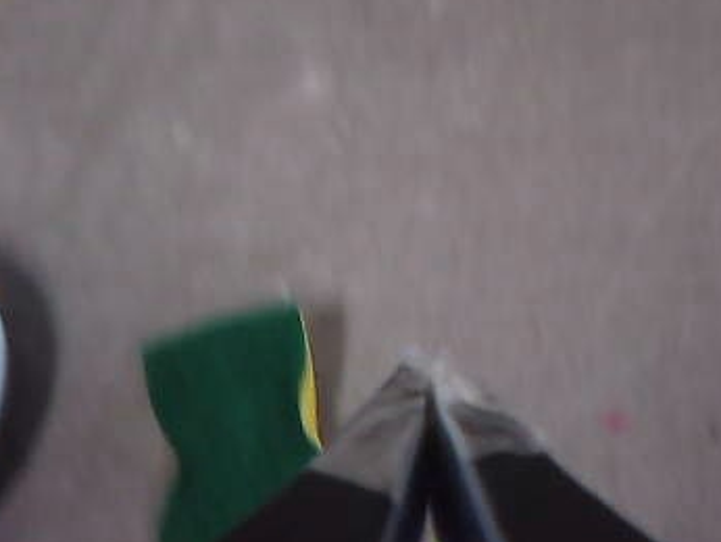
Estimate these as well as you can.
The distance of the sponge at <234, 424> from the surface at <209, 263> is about 107 mm.
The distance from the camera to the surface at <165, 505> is 364 mm.
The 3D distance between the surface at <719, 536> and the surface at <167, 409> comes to 215 mm.
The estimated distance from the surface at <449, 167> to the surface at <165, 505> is 201 mm.
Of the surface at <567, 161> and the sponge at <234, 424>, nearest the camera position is the sponge at <234, 424>.
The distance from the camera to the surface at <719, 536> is 347 mm.
